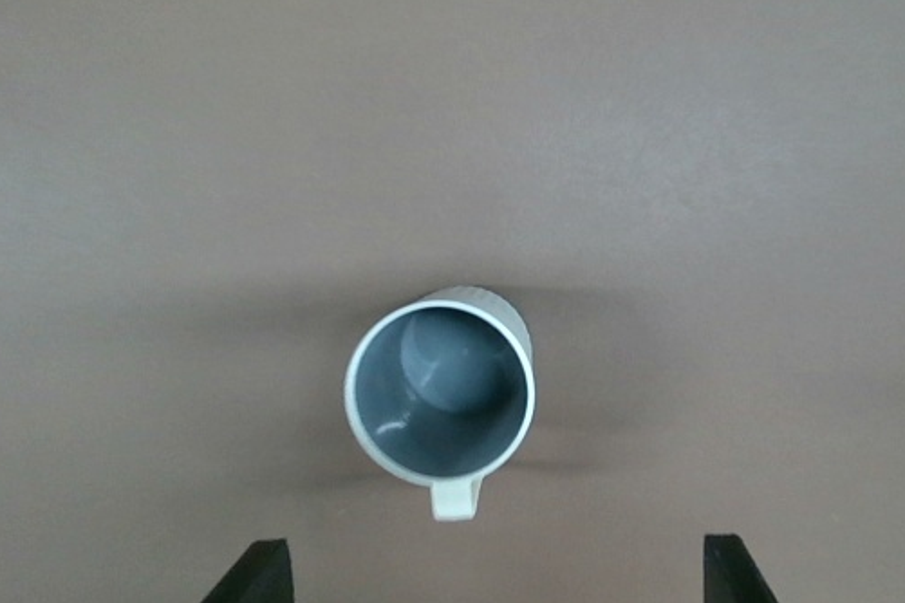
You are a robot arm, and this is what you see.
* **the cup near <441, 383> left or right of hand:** Left.
